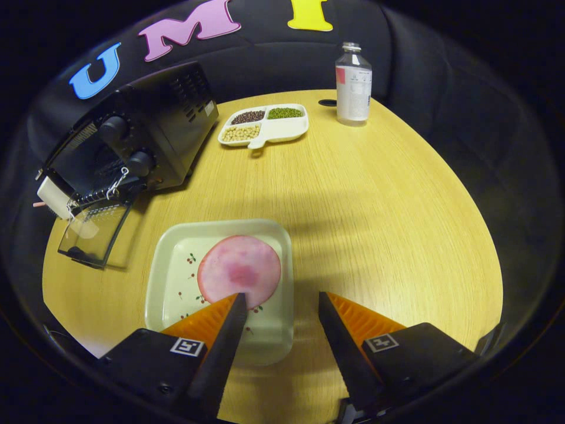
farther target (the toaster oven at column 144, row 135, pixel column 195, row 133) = Pixel column 195, row 133.
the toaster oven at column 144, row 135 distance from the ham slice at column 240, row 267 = 201 mm.
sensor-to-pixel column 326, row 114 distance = 333 mm.
